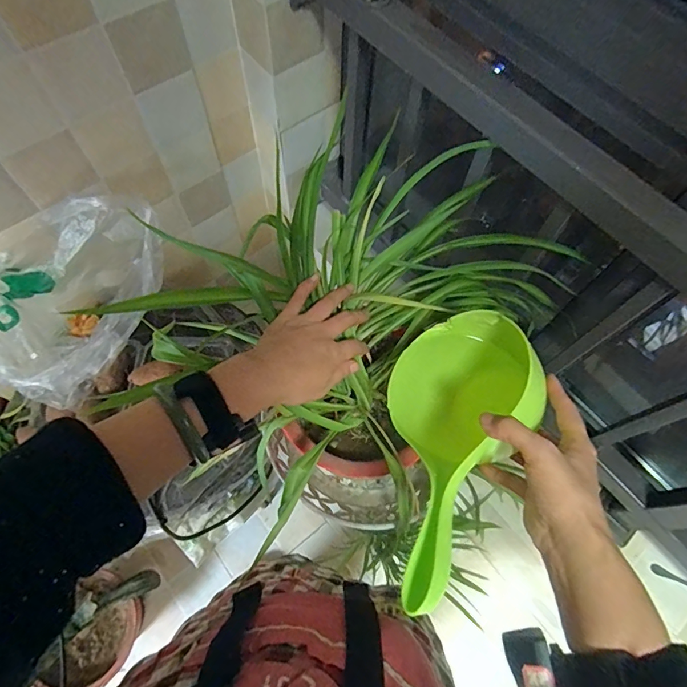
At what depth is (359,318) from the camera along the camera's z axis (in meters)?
0.499

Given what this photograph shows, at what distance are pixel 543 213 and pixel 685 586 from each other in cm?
66.0

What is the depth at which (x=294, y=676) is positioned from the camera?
334 millimetres

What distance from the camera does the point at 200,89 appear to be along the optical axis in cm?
72.1

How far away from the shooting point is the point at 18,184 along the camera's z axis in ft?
2.061

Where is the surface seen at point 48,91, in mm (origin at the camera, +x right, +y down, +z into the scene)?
(-387, -330, 580)

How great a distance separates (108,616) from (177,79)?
3.943 feet

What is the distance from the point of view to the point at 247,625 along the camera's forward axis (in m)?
0.400

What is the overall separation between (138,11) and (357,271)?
456 mm

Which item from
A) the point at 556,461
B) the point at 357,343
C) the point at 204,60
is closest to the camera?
the point at 556,461

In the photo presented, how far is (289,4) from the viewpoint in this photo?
602 millimetres

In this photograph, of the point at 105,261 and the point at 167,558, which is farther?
the point at 167,558

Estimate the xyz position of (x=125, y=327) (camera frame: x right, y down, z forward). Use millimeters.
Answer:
(-357, -26, 724)

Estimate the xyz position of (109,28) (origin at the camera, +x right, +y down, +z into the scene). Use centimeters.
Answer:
(-30.2, -40.6, 57.0)

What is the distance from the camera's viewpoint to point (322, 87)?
755 millimetres

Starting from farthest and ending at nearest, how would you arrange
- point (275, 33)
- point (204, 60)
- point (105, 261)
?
point (105, 261) > point (204, 60) > point (275, 33)

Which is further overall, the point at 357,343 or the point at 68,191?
the point at 68,191

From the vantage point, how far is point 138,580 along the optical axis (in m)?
1.117

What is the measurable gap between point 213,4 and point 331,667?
81.2cm

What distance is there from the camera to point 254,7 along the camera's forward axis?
673mm

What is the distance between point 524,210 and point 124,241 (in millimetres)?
687

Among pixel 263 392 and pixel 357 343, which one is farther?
pixel 357 343

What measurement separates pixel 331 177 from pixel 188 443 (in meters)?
0.700
